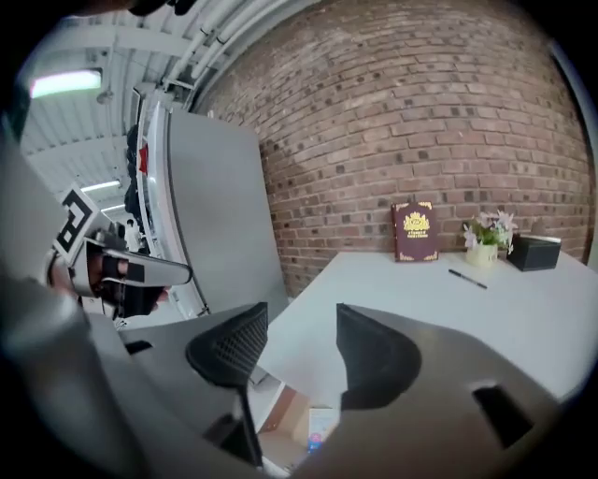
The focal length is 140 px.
Range to point (245, 210)? I need it in cm. 66.6 centimetres from the camera.
How far off is point (416, 176) from whoever took this picture? I need it in cm. Point (416, 176) sits about 45.4 centimetres away.
Which has the larger depth value, point (271, 115) or point (401, 187)? Point (271, 115) is deeper.
